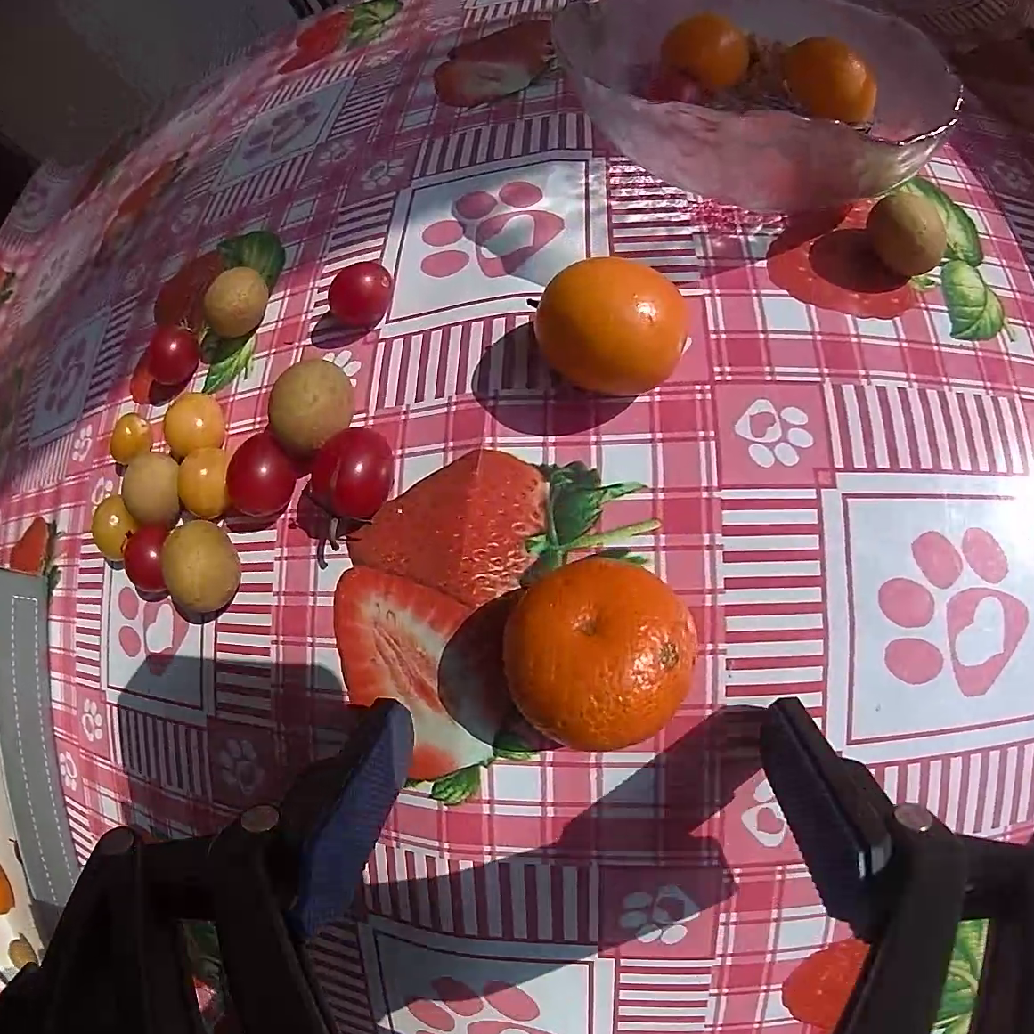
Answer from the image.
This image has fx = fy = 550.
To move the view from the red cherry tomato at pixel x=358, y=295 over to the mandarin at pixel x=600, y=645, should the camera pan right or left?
Right
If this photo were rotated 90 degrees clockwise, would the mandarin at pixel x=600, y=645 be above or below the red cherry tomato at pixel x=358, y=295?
Below
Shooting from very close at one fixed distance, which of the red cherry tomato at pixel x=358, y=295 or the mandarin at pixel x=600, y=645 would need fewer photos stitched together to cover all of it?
The red cherry tomato
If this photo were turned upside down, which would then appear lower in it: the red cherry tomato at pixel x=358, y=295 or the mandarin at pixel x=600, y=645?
The red cherry tomato
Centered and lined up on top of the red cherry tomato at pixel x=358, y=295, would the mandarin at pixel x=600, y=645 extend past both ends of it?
Yes
